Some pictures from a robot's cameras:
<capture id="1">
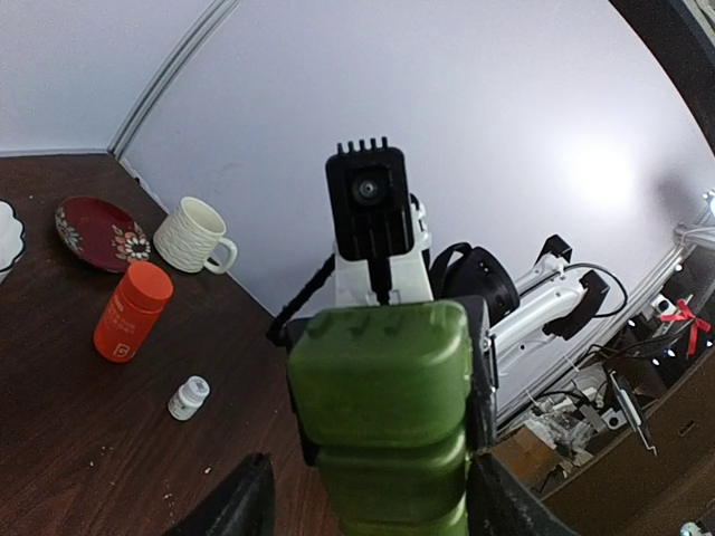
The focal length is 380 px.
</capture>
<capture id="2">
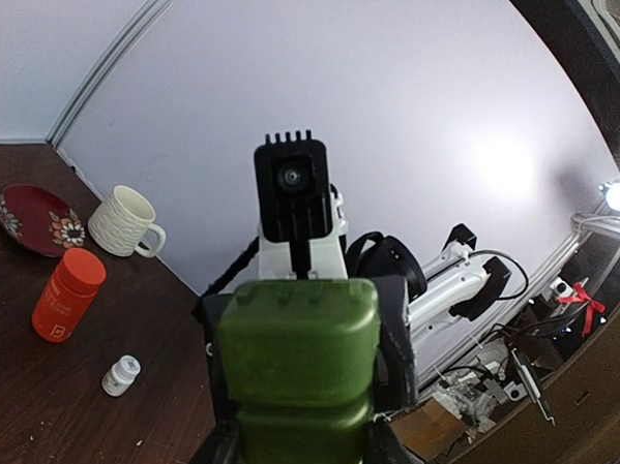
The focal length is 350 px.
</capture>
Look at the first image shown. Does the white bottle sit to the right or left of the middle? Left.
